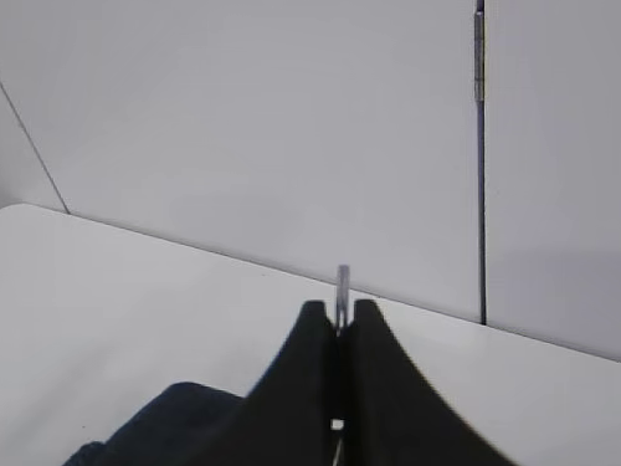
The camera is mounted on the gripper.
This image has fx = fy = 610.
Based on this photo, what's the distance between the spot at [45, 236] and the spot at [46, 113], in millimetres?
126mm
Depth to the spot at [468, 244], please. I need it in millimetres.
368mm
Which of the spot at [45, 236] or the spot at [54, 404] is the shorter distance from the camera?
The spot at [54, 404]
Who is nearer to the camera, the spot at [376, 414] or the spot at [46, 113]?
The spot at [376, 414]
